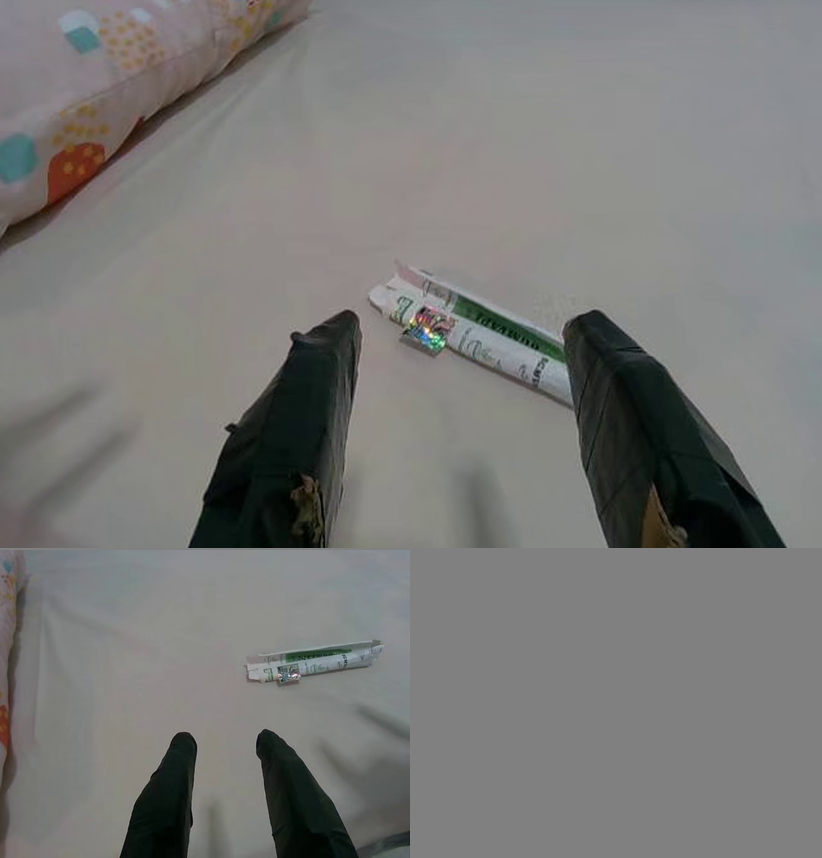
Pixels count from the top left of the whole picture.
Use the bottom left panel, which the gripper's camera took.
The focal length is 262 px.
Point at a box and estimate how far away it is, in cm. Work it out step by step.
Position in the image: (313, 660)
Edges: (247, 671), (379, 655)
Size in pixels = √((379 - 247)² + (671 - 655)²) = 133 px
True size ≈ 13.6 cm
Depth = focal length · true size / size in pixels = 262 · 13.6 / 133 = 26.8 cm
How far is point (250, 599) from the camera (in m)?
0.369
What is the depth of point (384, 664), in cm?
26.1
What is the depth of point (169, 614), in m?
0.389
